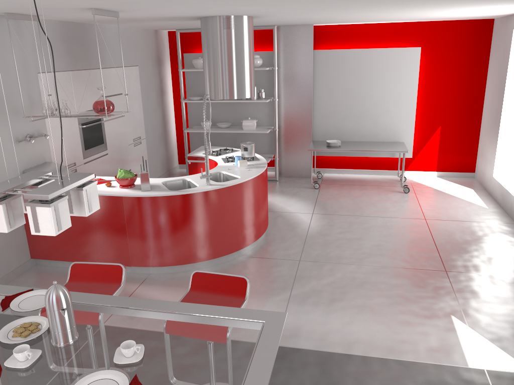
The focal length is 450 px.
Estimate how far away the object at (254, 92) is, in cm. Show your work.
Edge pixels: (255, 85), (253, 100)
Real size ≈ 24.2 cm
Size in the image = √((255 - 253)² + (100 - 85)²) = 15 px
Depth = focal length × real size / size in the image = 450 × 24.2 / 15 = 726.0 cm
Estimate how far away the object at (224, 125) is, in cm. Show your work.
Edge pixels: (216, 124), (231, 124)
Real size ≈ 26.6 cm
Size in the image = 231 - 216 = 15 px
Depth = focal length × real size / size in the image = 450 × 26.6 / 15 = 798.0 cm
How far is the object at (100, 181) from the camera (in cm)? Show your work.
Edge pixels: (91, 179), (111, 181)
Real size ≈ 21.6 cm
Size in the image = √((111 - 91)² + (181 - 179)²) = 20 px
Depth = focal length × real size / size in the image = 450 × 21.6 / 20 = 486.0 cm
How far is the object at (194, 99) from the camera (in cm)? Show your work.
Edge pixels: (187, 98), (202, 98)
Real size ≈ 26.1 cm
Size in the image = 202 - 187 = 15 px
Depth = focal length × real size / size in the image = 450 × 26.1 / 15 = 783.0 cm
